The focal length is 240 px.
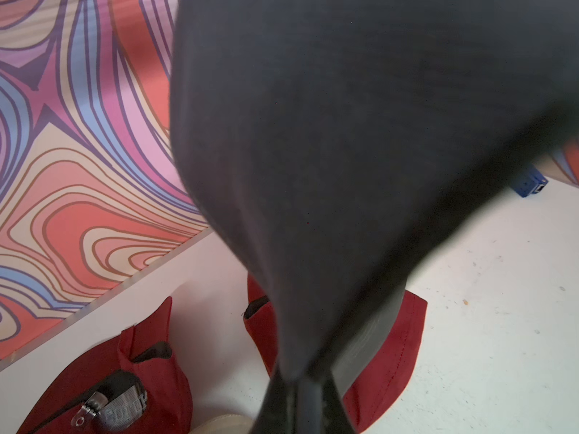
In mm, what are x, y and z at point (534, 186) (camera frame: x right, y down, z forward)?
(422, -49, 400)

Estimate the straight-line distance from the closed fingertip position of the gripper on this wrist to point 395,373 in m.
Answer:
0.216

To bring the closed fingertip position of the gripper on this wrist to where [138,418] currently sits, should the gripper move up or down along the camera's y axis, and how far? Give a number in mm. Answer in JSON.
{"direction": "down", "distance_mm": 174}

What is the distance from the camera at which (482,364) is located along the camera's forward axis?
0.921 ft

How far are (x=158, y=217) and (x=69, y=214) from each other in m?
0.121

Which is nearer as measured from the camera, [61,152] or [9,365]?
[61,152]

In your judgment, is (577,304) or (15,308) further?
(15,308)

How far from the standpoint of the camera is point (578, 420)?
237 mm

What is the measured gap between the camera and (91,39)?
306 millimetres

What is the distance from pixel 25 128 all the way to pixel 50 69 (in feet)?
0.244

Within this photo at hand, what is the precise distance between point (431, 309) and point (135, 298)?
471 mm

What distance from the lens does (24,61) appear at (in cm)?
28.4

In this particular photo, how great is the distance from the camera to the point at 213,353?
34.8cm

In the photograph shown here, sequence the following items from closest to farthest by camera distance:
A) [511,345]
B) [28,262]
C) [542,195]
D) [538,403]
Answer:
[538,403], [511,345], [28,262], [542,195]

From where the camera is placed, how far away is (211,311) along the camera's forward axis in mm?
390

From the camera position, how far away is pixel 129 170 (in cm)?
39.8

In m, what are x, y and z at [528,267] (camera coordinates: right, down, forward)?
(0.346, 0.069, 0.339)

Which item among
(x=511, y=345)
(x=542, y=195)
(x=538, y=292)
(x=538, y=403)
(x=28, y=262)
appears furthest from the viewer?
(x=542, y=195)

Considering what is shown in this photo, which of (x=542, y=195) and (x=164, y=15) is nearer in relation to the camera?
(x=164, y=15)

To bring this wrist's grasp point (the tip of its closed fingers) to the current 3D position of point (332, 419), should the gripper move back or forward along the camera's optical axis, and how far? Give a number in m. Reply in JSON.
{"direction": "back", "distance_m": 0.037}

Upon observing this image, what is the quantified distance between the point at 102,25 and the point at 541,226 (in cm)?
68.1

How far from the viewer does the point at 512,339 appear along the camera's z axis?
0.952 ft

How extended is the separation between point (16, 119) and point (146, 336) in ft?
0.979

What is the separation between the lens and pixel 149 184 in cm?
42.5

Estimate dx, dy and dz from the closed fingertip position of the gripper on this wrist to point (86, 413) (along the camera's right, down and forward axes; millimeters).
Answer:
(-231, 158, 189)

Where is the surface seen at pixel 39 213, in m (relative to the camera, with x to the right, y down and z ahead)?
(-0.352, -0.005, 0.357)

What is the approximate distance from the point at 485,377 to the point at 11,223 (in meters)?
0.629
